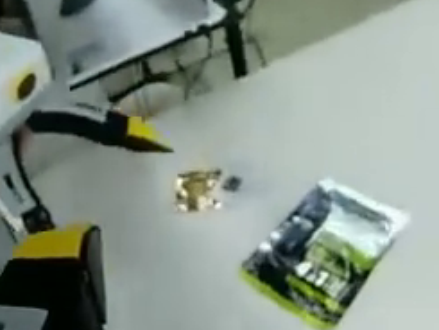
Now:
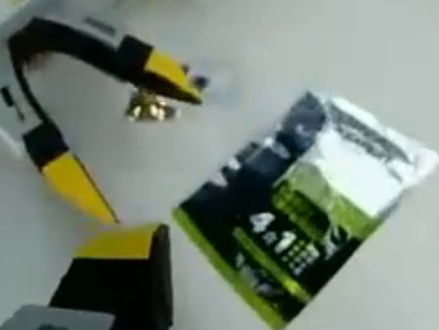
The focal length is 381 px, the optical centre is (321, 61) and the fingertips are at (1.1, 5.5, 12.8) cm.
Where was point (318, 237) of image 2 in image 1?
[342, 273]
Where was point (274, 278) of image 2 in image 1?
[320, 302]
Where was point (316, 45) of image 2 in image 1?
[315, 150]
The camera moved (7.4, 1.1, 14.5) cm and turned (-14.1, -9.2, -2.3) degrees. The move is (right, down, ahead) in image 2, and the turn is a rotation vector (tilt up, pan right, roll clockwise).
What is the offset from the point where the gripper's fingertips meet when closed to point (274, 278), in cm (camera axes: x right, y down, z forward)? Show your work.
In image 1: (320, 302)
Lens distortion: large, but it has little effect on this depth
Corrected for the turn = (320, 302) rotated by (14.1, 9.2, 2.3) degrees = (372, 189)
Parallax in x = 372 − 274 = 98 px
Pixels from centre = 372 − 321 = 51 px
Depth = (focal length × move right − pixels from centre × move ahead) ÷ parallax = (381 × 7.4 − 51 × 14.5) ÷ 98 = (2819.4 − 739.5) ÷ 98 = 2079.9 ÷ 98 = 21.2 cm
Right of the camera ≈ -3.0 cm
Down from the camera ≈ 13.8 cm
From the fingertips = (right, down, depth) − fingertips = (-3.0, 13.8, 21.2) − (1.1, 5.5, 12.8) = (-4.1, 8.3, 8.4) cm
Would closing now pinch that exact spot? no
